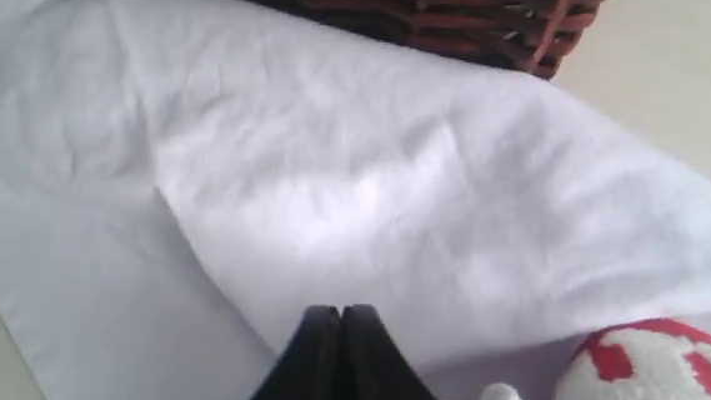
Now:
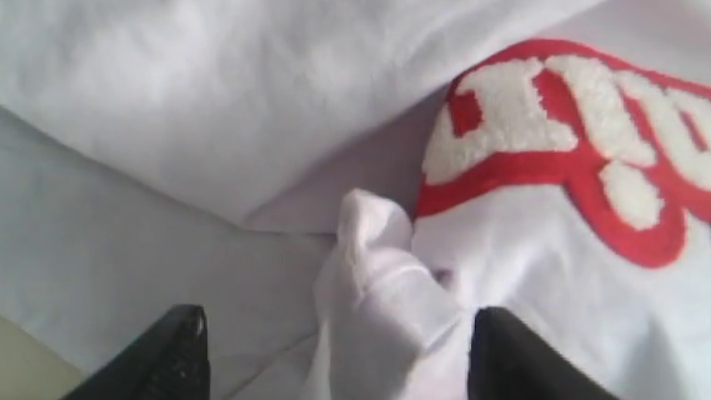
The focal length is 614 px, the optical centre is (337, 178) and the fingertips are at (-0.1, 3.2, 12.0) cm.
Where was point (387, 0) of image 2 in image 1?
[561, 236]
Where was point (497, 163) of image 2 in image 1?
out of view
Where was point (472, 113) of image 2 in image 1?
[622, 364]
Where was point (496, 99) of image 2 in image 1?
[649, 360]
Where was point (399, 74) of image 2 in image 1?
[551, 304]
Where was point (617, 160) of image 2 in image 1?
out of view
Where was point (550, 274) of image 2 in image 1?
out of view
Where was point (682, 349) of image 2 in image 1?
out of view
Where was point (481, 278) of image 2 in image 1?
out of view
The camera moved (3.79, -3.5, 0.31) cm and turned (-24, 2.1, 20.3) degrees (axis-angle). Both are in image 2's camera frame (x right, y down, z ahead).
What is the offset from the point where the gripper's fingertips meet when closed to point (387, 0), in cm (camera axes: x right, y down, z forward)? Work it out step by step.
Match in image 1: (561, 236)
Lens distortion: small
With the camera's turn undone = (561, 236) rotated by (24, -2.1, -20.3) degrees = (511, -108)
Parallax in x = 511 - 387 = 124 px
Pixels from centre = 511 - 337 = 174 px
Depth = (focal length * move right - pixels from centre * move ahead) / parallax = (614 * 3.79 - 174 * 0.31) / 124 = (2327.06 - 53.94) / 124 = 2273.12 / 124 = 18.3 cm
Right of the camera = (x - centre x) * depth / focal length = (387 - 337) * 18.3 / 614 = 1.5 cm
Down from the camera = (y - centre y) * depth / focal length = (0 - 178) * 18.3 / 614 = -5.3 cm
Offset = (right, down, depth) - fingertips = (1.5, -5.3, 18.3) - (-0.1, 3.2, 12.0) = (1.6, -8.5, 6.3) cm
Would closing now pinch that exact spot? no
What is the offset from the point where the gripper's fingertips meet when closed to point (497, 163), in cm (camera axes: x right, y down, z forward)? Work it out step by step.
Match in image 1: out of view, so can't triangulate
Depth by eye ≈ 17.0 cm
Right of the camera = (x - centre x) * depth / focal length = (497 - 337) * 17.0 / 614 = 4.4 cm
Down from the camera = (y - centre y) * depth / focal length = (163 - 178) * 17.0 / 614 = -0.4 cm
Offset = (right, down, depth) - fingertips = (4.4, -0.4, 17.0) - (-0.1, 3.2, 12.0) = (4.5, -3.6, 5.0) cm
Would closing now pinch that exact spot? no
